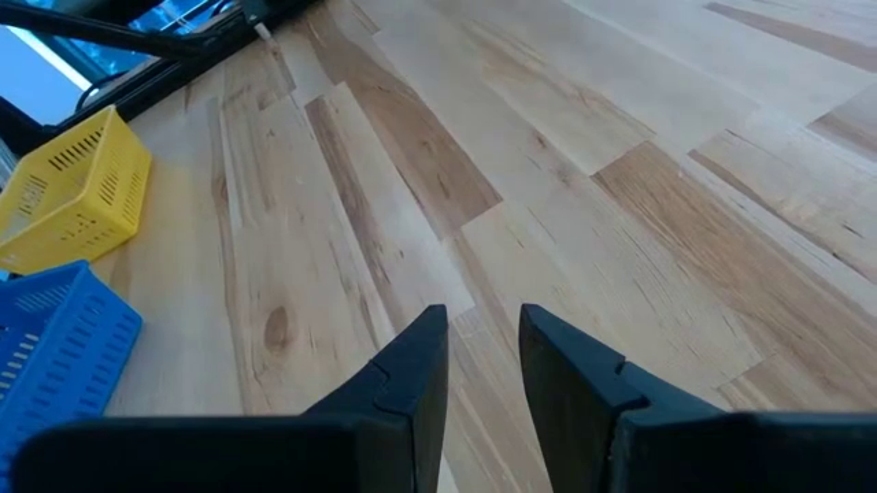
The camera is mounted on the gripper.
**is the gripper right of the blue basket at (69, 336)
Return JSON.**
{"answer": true}

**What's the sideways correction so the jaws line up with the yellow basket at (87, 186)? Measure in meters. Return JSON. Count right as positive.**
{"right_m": -0.29}

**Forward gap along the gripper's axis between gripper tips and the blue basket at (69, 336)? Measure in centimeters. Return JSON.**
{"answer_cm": 13}

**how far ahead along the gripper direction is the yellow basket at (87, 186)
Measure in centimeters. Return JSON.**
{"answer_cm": 24}

